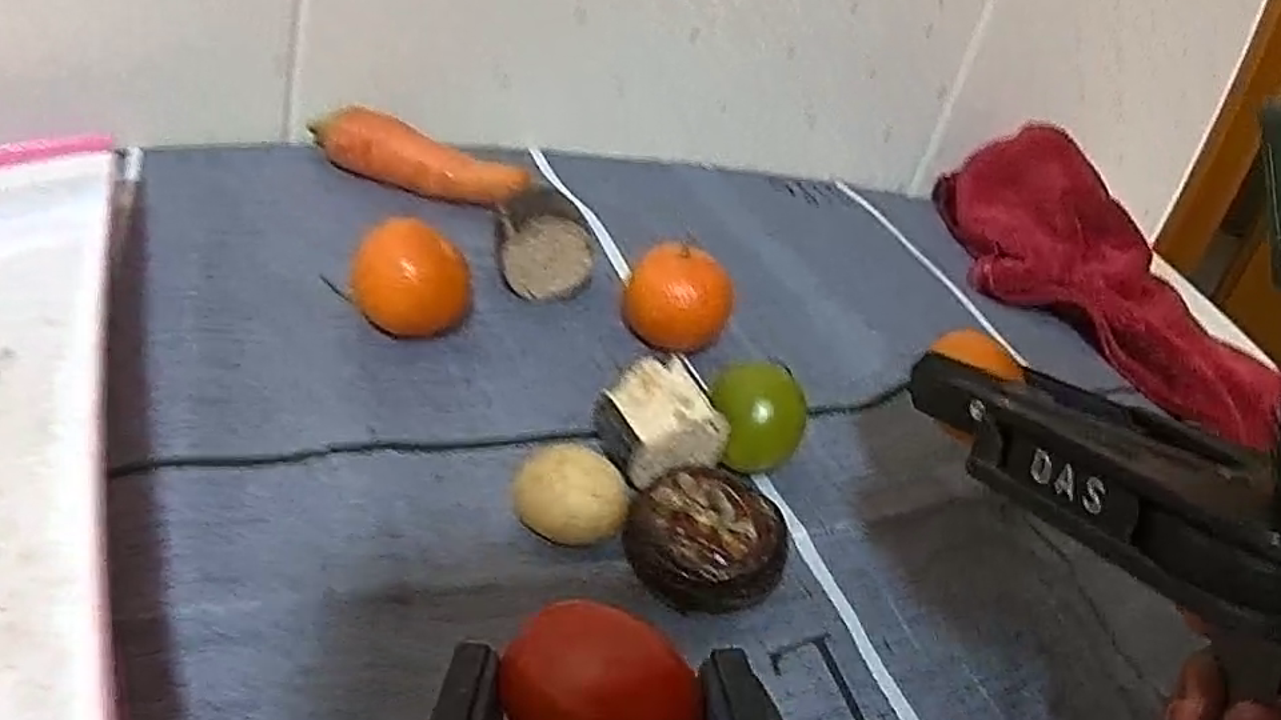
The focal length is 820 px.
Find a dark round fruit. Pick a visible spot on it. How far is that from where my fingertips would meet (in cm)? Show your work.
Where the fingertips would meet: pixel (593, 666), depth ≈ 13.1 cm
Dark round fruit: pixel (706, 539), depth ≈ 20.1 cm
Ahead = object depth − fingertip depth = 20.1 − 13.1 = 7.0 cm
Right of the fingertips ≈ 2.8 cm
Down from the fingertips ≈ -1.3 cm
Distance = √(ahead² + right² + down²) = √(7.0² + 2.8² + (-1.3)²) = 7.7 cm
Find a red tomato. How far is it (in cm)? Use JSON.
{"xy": [599, 695], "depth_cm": 10.7}
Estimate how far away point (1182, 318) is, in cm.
40.3
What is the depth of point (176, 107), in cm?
31.8
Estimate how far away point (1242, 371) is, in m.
0.370
